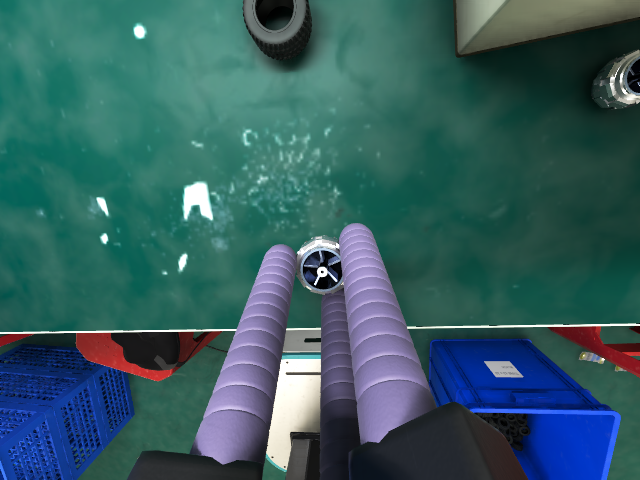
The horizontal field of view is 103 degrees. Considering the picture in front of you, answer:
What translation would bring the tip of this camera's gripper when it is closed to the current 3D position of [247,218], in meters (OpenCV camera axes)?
(-0.062, -0.029, 0.070)

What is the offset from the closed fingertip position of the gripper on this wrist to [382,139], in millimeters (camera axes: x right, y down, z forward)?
(43, -85, 47)

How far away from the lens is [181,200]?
212 millimetres

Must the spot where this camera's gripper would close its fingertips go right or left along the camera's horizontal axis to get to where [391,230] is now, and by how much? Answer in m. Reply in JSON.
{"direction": "right", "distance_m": 0.054}

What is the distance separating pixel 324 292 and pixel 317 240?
2.7 centimetres

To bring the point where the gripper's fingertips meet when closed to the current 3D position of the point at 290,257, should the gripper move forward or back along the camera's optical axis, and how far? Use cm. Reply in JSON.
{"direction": "back", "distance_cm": 1.8}

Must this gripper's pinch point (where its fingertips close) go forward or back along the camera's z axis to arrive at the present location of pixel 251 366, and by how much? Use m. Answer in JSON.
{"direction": "back", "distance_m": 0.071}

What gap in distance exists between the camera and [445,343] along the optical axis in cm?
100.3

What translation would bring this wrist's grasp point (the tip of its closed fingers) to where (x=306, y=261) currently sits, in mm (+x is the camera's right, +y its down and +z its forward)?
(-10, 0, -6)

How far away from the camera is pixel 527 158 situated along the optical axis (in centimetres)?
18.2

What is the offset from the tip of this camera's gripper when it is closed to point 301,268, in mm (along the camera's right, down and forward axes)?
(-12, 3, -14)

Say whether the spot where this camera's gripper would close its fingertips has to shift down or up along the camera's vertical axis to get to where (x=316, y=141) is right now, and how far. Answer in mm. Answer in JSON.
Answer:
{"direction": "up", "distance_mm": 85}

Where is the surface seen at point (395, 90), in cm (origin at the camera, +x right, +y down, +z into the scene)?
(5.3, -10.5, 18.0)

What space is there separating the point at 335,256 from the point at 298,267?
21mm

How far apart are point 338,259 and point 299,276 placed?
0.073ft

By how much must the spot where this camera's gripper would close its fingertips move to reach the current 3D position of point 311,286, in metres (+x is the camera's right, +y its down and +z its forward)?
(-0.007, 0.012, -0.013)

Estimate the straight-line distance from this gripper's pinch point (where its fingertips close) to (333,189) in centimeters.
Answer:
7.7

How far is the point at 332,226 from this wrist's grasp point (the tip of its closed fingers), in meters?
0.069

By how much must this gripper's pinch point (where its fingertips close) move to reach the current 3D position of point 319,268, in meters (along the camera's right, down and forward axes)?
(-0.003, 0.003, -0.018)

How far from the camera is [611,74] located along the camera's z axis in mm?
153
